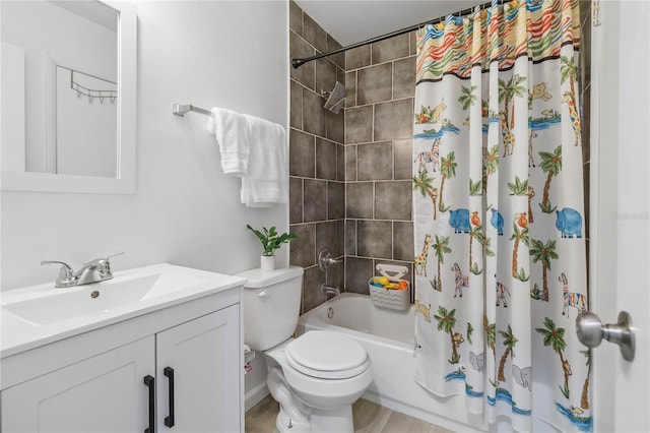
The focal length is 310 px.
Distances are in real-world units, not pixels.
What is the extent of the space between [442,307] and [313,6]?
2093 mm

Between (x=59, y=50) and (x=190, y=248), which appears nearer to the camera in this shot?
(x=59, y=50)

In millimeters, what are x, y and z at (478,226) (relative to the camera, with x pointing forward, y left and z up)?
(1453, -728, -46)

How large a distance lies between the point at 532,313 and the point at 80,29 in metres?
2.19

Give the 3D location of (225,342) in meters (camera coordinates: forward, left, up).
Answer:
(1.04, 0.34, -0.43)

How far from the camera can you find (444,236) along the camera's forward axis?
5.18 feet

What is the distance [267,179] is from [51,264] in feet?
3.08

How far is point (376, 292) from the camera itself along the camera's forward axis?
92.8 inches

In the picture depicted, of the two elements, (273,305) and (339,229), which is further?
(339,229)

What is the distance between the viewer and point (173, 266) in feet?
4.11

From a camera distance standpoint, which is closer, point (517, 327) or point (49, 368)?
point (49, 368)

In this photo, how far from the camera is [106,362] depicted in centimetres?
74

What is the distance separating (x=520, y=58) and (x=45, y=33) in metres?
1.81

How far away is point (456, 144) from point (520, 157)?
30 cm

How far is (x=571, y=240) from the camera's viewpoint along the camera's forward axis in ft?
4.25

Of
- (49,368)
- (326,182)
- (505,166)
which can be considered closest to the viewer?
(49,368)

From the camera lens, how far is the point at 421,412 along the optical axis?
168 centimetres

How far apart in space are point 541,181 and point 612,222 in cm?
85

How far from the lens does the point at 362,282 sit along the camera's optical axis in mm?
2580

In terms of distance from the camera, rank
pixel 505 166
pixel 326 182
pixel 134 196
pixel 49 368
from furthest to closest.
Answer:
pixel 326 182, pixel 505 166, pixel 134 196, pixel 49 368

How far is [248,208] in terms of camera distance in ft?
5.71

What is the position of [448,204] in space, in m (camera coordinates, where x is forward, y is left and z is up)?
(1.56, -0.63, 0.06)

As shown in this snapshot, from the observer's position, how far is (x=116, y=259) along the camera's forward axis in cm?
116
